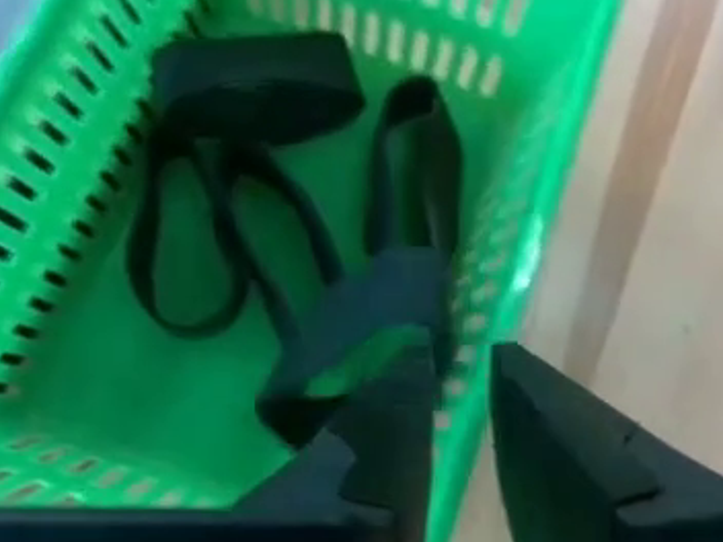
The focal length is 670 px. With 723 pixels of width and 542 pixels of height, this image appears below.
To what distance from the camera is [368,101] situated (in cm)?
18.9

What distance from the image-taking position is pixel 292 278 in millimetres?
179

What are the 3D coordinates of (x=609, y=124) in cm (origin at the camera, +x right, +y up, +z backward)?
(7.4, 4.4, -19.4)

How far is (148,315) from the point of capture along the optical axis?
175 mm

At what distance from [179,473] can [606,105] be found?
0.157 meters

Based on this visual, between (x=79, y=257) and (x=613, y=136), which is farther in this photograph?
(x=613, y=136)

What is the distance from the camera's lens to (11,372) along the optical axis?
0.536 feet

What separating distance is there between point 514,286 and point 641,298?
0.075 m

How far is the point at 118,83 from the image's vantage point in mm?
163

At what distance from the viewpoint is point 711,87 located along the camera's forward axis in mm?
197

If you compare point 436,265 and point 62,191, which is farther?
point 62,191

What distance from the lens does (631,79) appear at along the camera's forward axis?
19.8 cm

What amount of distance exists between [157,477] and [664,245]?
147mm

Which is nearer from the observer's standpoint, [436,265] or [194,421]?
[436,265]

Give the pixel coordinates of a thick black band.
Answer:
[364,298]

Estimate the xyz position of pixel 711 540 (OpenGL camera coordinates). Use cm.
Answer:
(2.4, -1.8, -4.3)

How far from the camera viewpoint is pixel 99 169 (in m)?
0.168

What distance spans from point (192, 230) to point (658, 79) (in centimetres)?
14.6
